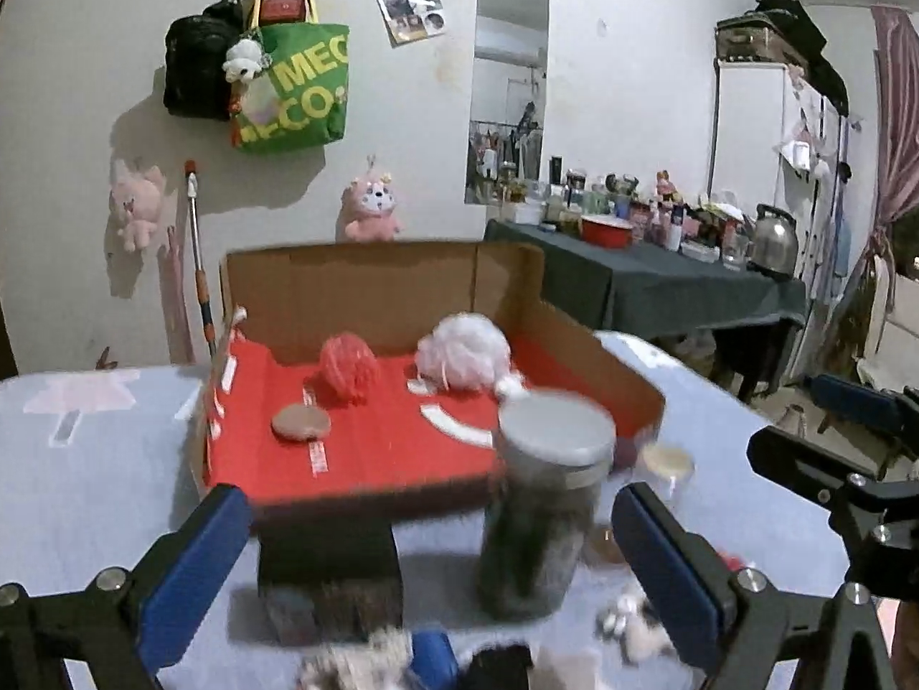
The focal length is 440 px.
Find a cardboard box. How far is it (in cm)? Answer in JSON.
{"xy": [500, 278], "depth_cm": 51.9}
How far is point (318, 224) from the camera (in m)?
1.333
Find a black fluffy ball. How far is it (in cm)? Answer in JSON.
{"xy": [494, 681], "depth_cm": 16.0}
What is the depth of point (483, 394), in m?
0.452
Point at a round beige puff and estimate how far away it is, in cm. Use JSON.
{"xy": [300, 421], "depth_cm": 36.7}
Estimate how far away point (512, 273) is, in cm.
52.0
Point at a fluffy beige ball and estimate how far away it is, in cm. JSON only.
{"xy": [350, 681], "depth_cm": 15.0}
